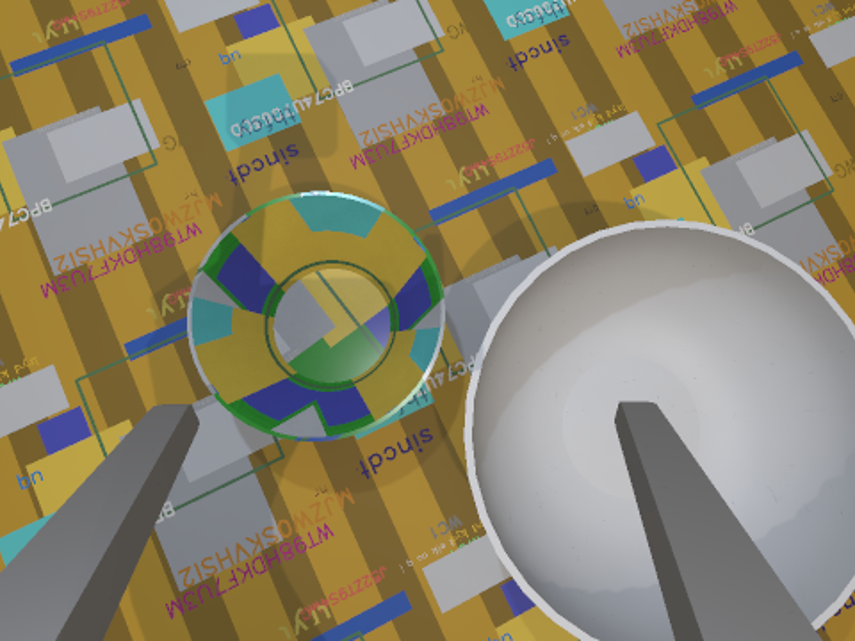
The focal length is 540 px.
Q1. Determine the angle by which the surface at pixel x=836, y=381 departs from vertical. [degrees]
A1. 21 degrees

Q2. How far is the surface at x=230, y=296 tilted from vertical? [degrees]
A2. 34 degrees

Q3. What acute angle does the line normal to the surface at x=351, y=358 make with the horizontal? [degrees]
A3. 90 degrees

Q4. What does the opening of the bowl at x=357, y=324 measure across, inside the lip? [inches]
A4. 4.0 inches

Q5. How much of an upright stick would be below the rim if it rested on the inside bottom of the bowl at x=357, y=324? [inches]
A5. 1.4 inches

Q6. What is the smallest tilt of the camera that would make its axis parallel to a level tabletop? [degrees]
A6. 81 degrees

